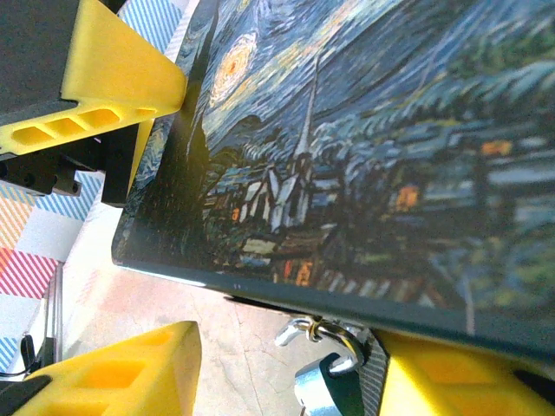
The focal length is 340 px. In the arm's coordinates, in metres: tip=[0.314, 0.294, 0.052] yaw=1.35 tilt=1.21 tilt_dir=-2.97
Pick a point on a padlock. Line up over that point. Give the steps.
Padlock: pixel (323, 386)
Where the gripper would land: (327, 347)
Offset right in the picture ≈ -0.002 m
Offset up in the picture ≈ -0.011 m
Picture right, in the arm's axes = (cos(yaw), sin(yaw)) = (cos(1.35), sin(1.35)) = (0.219, 0.976)
Picture up, in the arm's axes = (-sin(yaw), cos(yaw)) = (-0.976, 0.219)
Move = offset right × picture right + offset up × picture up = -0.002 × (0.219, 0.976) + (-0.011) × (-0.976, 0.219) = (0.010, -0.004) m
Goal = tip + move = (0.314, 0.294) + (0.010, -0.004) = (0.324, 0.290) m
Distance to move = √(0.010² + (-0.004)²) = 0.011 m
Lined up before moving (within 0.02 m)? 0.011 < 0.02, so yes
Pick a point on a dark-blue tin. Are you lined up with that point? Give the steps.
Dark-blue tin: pixel (390, 157)
Where the gripper would land: (327, 347)
Offset right in the picture ≈ 0.056 m
Offset up in the picture ≈ 0.008 m
Picture right, in the arm's axes = (cos(yaw), sin(yaw)) = (cos(1.35), sin(1.35)) = (0.219, 0.976)
Picture up, in the arm's axes = (-sin(yaw), cos(yaw)) = (-0.976, 0.219)
Move = offset right × picture right + offset up × picture up = 0.056 × (0.219, 0.976) + 0.008 × (-0.976, 0.219) = (0.004, 0.056) m
Goal = tip + move = (0.314, 0.294) + (0.004, 0.056) = (0.318, 0.350) m
Distance to move = √(0.004² + 0.056²) = 0.056 m
Lined up (within 0.02 m)? 0.056 ≥ 0.02, so no
